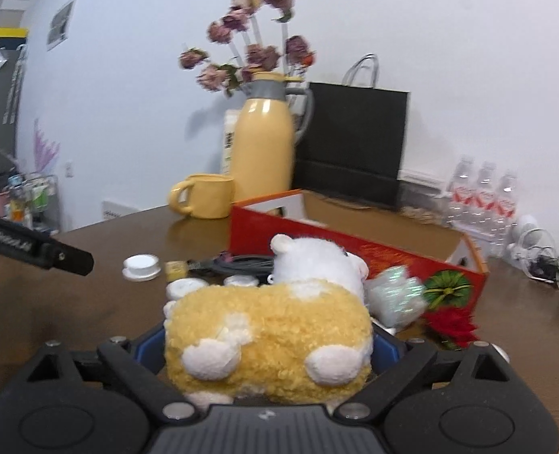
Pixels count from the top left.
Between the plush toy at [268, 343] and point [387, 170], how much farther out is the latter? Reply in plain English.
Answer: Relative to the plush toy at [268, 343], point [387, 170] is further back by 0.541 m.
How far off is the plush toy at [268, 343] from point [125, 384]? Reply in plain English.
Answer: A straight line from point [125, 384] to the plush toy at [268, 343] would be 0.045 m long.
Is point [134, 291] nearer to the camera than point [452, 423], or the other way round? Reply in plain English.
Answer: Point [452, 423] and point [134, 291] differ in depth, and the closer of them is point [452, 423].
Is the distance from the camera to point [495, 197] smaller than the distance from the camera to point [179, 25]?
Answer: Yes
